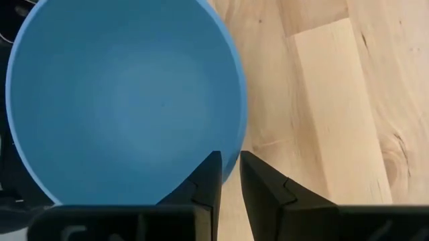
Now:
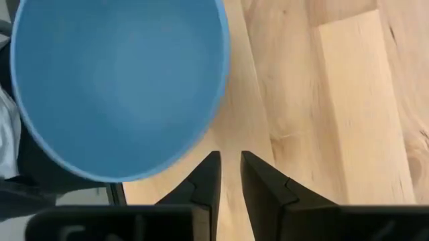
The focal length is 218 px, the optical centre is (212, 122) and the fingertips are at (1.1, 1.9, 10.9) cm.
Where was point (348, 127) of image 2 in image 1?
[327, 134]
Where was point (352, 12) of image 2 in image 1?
[325, 20]
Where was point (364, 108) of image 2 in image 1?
[341, 114]
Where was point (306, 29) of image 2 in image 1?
[282, 38]
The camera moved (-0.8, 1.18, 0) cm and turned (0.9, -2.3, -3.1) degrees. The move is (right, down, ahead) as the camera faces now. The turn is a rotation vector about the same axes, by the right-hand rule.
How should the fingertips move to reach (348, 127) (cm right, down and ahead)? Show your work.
In image 1: (327, 134)
Lens distortion: small
Corrected for the turn = (327, 134) rotated by (-0.9, 2.3, 3.1) degrees = (338, 144)
Disparity in y = 144 - 127 = 17 px
Pixels from centre = 144 - 122 = 22 px
Depth = (focal length * move down - pixels from centre * move ahead) / disparity = (218 * 1.18 - 22 * 0) / 17 = (257.24 - 0) / 17 = 257.24 / 17 = 15.1 cm
Right of the camera = (x - centre x) * depth / focal length = (348 - 212) * 15.1 / 218 = 9.4 cm
Down from the camera = (y - centre y) * depth / focal length = (127 - 122) * 15.1 / 218 = 0.3 cm
From the fingertips = (right, down, depth) - fingertips = (9.4, 0.3, 15.1) - (1.1, 1.9, 10.9) = (8.3, -1.6, 4.2) cm
Between the fingers? no
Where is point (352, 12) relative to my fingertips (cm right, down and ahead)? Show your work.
In image 1: (325, 20)
Lens distortion: small
Corrected for the turn = (325, 20) rotated by (-0.9, 2.3, 3.1) degrees = (341, 28)
Disparity in y = 28 - 12 = 16 px
Pixels from centre = 28 - 122 = -94 px
Depth = (focal length * move down - pixels from centre * move ahead) / disparity = (218 * 1.18 - (-94) * 0) / 16 = (257.24 - 0) / 16 = 257.24 / 16 = 16.1 cm
Right of the camera ~ 10.5 cm
Down from the camera ~ -8.3 cm
From the fingertips = (right, down, depth) - fingertips = (10.5, -8.3, 16.1) - (1.1, 1.9, 10.9) = (9.4, -10.2, 5.2) cm
Between the fingers? no
